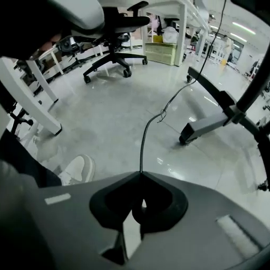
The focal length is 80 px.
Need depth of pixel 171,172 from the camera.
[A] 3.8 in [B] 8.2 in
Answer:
B
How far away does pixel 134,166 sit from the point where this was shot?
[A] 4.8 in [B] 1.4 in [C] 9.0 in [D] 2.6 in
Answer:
C
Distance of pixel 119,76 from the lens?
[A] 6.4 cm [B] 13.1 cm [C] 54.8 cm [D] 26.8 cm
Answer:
C
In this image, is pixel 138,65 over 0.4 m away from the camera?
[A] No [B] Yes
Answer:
B
